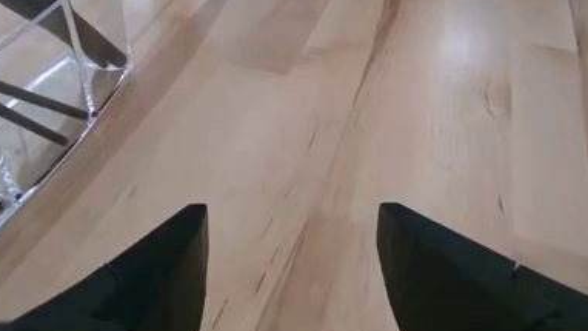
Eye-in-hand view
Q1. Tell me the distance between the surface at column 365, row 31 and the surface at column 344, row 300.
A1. roughly 22.2 cm

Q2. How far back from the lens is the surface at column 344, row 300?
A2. roughly 21.2 cm

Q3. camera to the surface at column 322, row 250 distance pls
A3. roughly 23.0 cm

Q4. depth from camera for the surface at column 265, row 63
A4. roughly 33.2 cm

